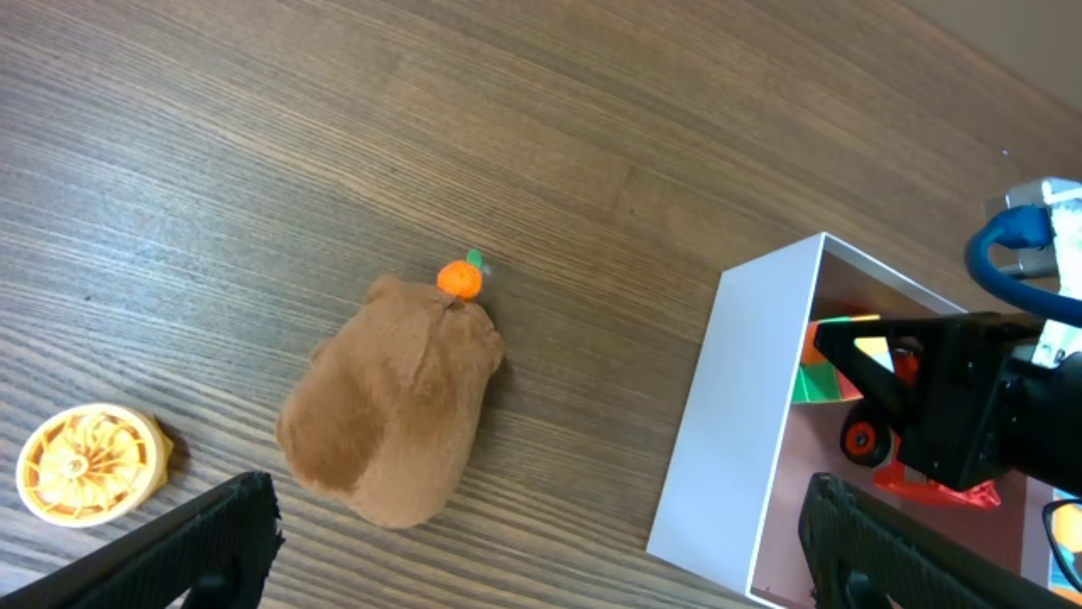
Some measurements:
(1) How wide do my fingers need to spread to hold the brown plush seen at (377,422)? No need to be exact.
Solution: 3 inches
